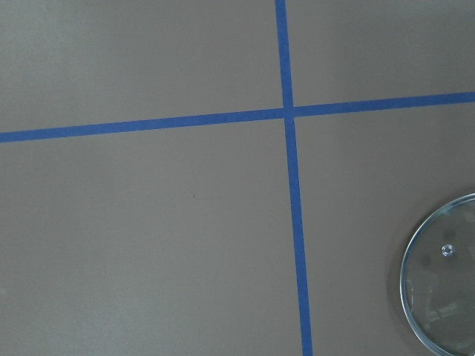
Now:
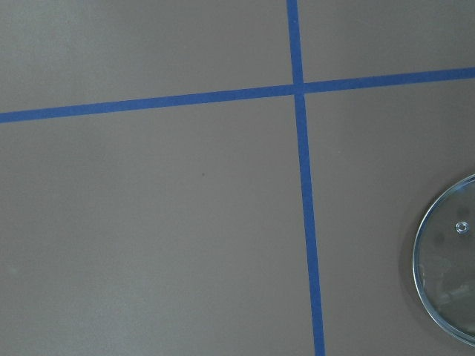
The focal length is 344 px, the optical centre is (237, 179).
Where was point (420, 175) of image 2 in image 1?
[407, 197]
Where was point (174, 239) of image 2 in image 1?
[165, 260]
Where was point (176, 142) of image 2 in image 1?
[167, 164]
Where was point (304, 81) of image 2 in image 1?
[294, 105]
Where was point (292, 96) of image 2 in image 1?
[282, 119]
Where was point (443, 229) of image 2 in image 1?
[430, 251]
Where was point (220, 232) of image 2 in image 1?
[210, 253]
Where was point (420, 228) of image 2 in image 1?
[407, 249]
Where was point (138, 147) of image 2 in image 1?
[129, 169]
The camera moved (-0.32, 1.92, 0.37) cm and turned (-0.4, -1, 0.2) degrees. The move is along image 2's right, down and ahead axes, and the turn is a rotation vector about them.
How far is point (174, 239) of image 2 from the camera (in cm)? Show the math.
In image 1: (165, 260)
Lens distortion: small
Corrected for the turn = (165, 260) rotated by (0.4, 1, -0.2) degrees = (172, 257)
Disparity in y = 257 − 239 = 18 px
Pixels from centre = 257 − 179 = 78 px
Depth = (focal length × move down − pixels from centre × move ahead) ÷ disparity = (344 × 1.92 − 78 × 0.37) ÷ 18 = (660.48 − 28.86) ÷ 18 = 631.62 ÷ 18 = 35.1 cm
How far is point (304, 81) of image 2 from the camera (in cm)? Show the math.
In image 1: (294, 105)
Lens distortion: small
Corrected for the turn = (294, 105) rotated by (0.4, 1, -0.2) degrees = (300, 102)
Disparity in y = 102 − 81 = 21 px
Pixels from centre = 102 − 179 = -77 px
Depth = (focal length × move down − pixels from centre × move ahead) ÷ disparity = (344 × 1.92 − (-77) × 0.37) ÷ 21 = (660.48 − (-28.49)) ÷ 21 = 688.97 ÷ 21 = 32.8 cm
